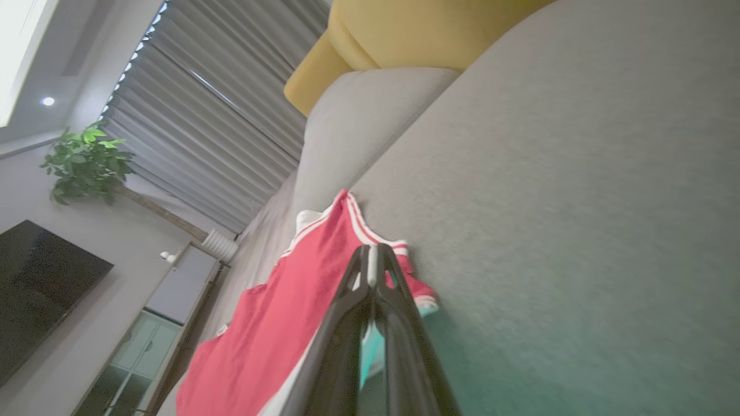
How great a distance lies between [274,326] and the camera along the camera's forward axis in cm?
30.6

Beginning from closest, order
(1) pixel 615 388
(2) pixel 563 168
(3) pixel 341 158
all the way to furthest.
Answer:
(1) pixel 615 388 → (2) pixel 563 168 → (3) pixel 341 158

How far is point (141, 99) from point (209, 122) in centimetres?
73.4

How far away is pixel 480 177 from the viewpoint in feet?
0.712

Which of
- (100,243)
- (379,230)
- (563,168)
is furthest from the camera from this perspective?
(100,243)

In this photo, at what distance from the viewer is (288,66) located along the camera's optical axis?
3.168 metres

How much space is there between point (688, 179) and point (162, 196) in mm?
4527

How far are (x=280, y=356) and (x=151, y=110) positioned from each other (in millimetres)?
4073

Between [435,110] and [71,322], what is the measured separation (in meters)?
2.859

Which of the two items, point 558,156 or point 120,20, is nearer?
point 558,156

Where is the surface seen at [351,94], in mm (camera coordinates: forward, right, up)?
(1150, -78, 555)

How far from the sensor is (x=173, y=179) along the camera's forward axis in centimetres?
357.8

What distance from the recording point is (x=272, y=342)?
0.288m

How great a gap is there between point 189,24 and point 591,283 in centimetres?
400.6

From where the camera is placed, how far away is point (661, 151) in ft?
0.443

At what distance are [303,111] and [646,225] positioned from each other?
2.867 m

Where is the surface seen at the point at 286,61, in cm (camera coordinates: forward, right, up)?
(314.4, -93.6, 189.6)

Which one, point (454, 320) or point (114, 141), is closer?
point (454, 320)

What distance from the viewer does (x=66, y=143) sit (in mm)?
2527

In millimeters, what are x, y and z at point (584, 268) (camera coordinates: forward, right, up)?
(133, 101, -18)

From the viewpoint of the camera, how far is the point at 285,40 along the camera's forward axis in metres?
3.048

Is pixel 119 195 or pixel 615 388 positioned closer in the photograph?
pixel 615 388

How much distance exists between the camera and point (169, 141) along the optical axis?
11.025 ft
